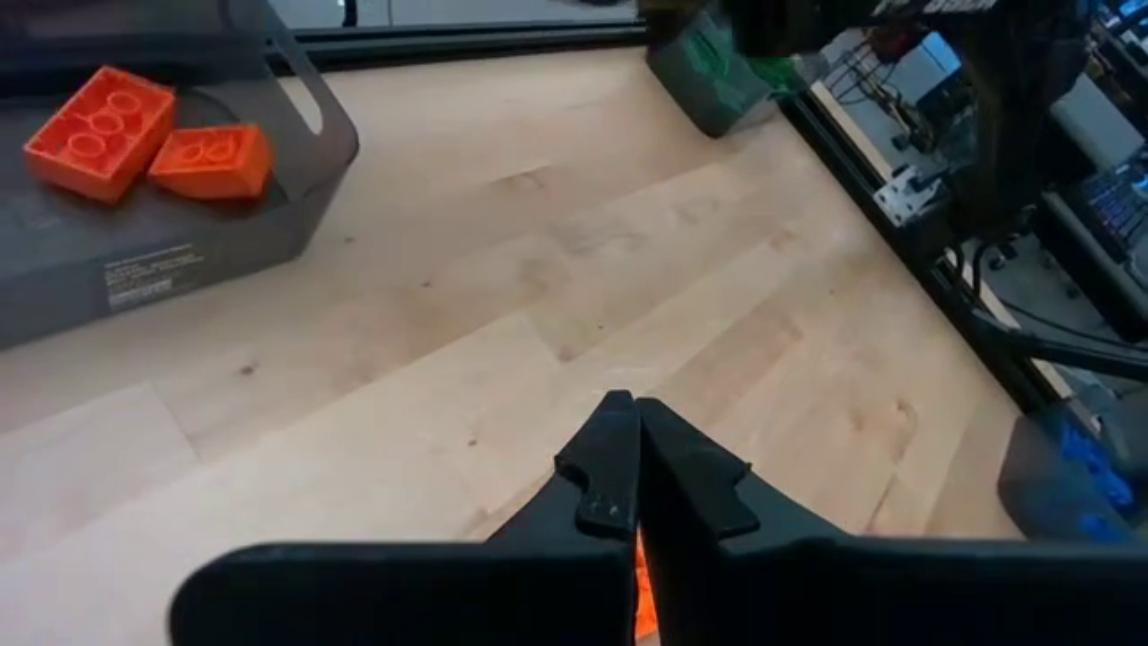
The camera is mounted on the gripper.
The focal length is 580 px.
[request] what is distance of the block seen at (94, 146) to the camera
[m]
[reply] 0.276 m
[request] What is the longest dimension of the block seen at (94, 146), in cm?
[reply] 6.8 cm
